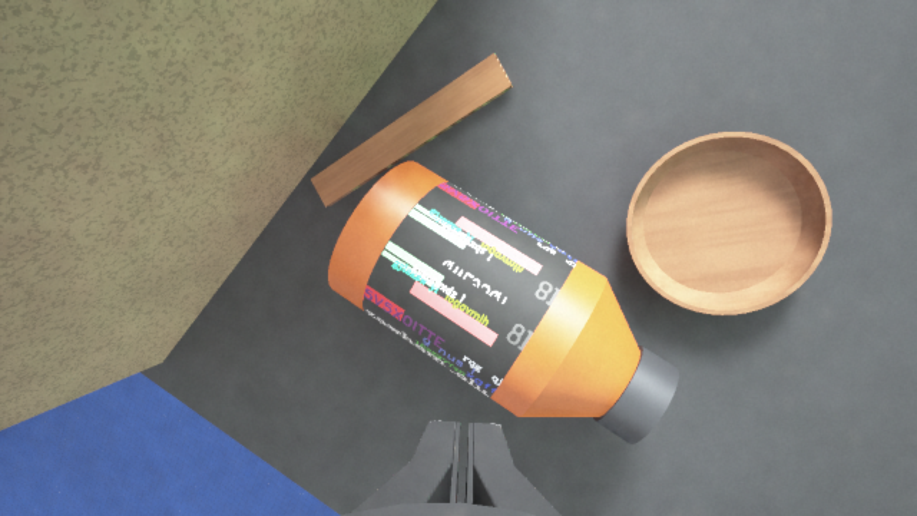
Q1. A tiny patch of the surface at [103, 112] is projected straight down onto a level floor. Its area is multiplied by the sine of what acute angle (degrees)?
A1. 0°.

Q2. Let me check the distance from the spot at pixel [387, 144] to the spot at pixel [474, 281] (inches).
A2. 3.3 inches.

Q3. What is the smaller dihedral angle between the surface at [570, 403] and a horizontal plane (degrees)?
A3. 39°.

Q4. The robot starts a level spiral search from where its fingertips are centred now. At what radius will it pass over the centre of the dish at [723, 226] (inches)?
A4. 3.1 inches.

